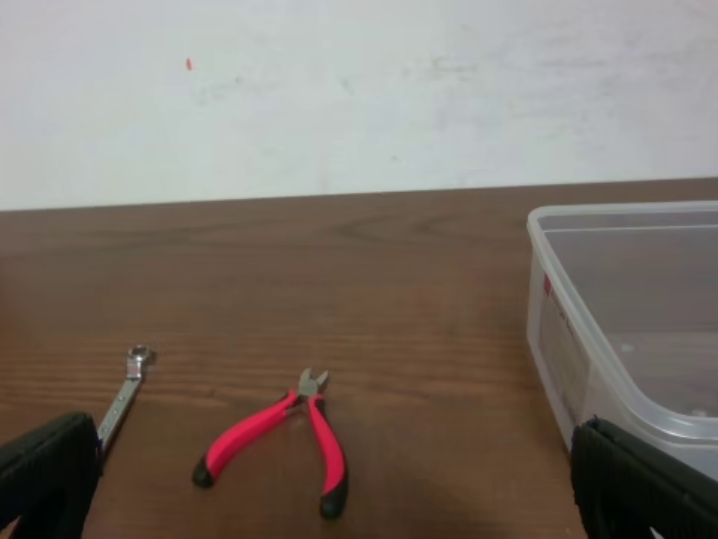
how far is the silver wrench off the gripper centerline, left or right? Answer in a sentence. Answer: The TCP must translate sideways to align with the silver wrench, by 147 mm to the left.
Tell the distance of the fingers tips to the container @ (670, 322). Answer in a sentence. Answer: The container is located 356 mm from the end effector's fingertips.
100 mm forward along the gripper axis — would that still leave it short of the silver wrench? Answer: Yes.
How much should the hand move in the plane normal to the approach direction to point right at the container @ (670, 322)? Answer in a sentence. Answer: In gripper coordinates, pointing the fingers straight at the container @ (670, 322) calls for a shift of 245 mm to the right and 118 mm down.
